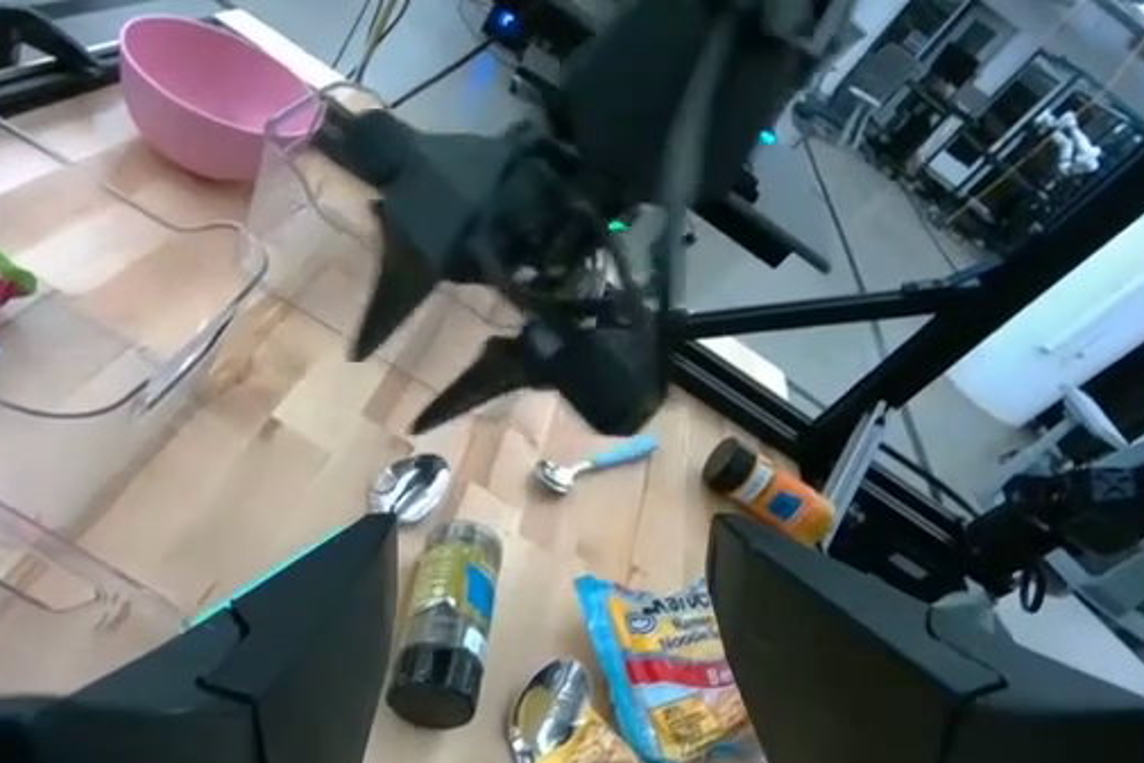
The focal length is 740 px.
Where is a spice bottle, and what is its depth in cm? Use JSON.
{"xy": [433, 687], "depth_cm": 33.8}
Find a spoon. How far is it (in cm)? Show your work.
Location: (549, 712)
Endpoints: (514, 708), (560, 745)
Size in pixels = sqrt((560 - 514)**2 + (745 - 708)**2) = 59 px
True size ~ 3.1 cm
Distance = focal length * true size / size in pixels = 740 * 3.1 / 59 = 38.9 cm
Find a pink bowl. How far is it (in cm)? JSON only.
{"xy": [207, 87], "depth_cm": 59.8}
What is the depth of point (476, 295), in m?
0.66
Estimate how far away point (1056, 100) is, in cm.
432.8
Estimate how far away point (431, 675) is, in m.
0.34
